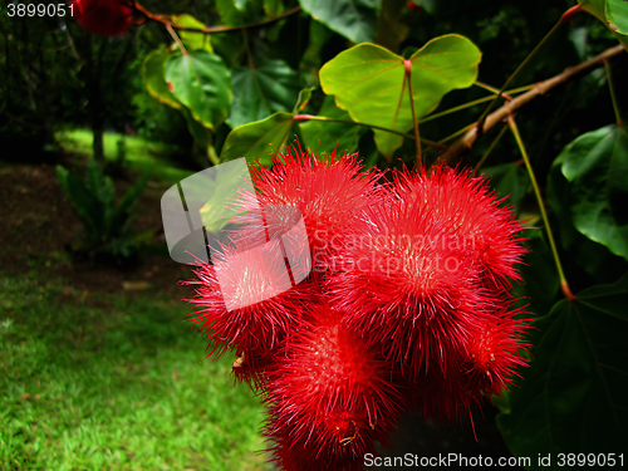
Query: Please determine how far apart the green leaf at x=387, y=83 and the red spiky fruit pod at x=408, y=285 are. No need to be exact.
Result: Just about 10 cm.
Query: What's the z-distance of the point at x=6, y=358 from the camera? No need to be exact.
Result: The depth is 17 cm.
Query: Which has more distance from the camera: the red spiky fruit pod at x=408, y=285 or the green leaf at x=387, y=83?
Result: The farther one is the green leaf.
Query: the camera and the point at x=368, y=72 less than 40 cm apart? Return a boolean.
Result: True
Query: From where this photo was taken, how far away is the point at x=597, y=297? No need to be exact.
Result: It's 20 cm away.
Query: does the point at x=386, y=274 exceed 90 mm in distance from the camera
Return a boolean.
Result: True
